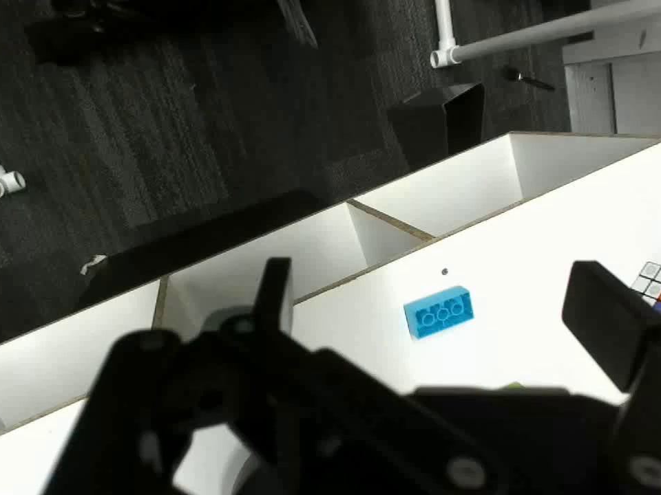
1. Guess how far point x=297, y=111 is from the lens. (in millimetres)
1220
2. Guess how far point x=98, y=471 is from the lens. (in millimetres)
75
3. Guess how far point x=555, y=266 is from the lens. (in millimetres)
548
4. Guess how far point x=506, y=270 is from the lens. (in millimetres)
533
5. Guess how far point x=92, y=170 is from the lens. (in millimetres)
1138
6. Guess how far point x=27, y=22 is from the lens. (in millimetres)
1043
7. How far away does point x=138, y=69 sit from the point where this was shot? (in millimetres)
1113
